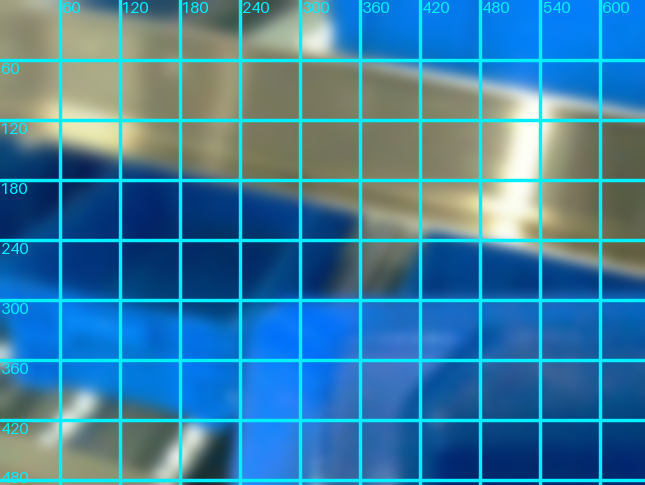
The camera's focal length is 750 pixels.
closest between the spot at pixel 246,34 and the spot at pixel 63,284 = the spot at pixel 246,34
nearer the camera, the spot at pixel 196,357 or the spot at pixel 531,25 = the spot at pixel 531,25
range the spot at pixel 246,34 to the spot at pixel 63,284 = 606 millimetres
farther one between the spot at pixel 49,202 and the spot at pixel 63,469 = the spot at pixel 49,202
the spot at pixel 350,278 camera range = 1175 millimetres
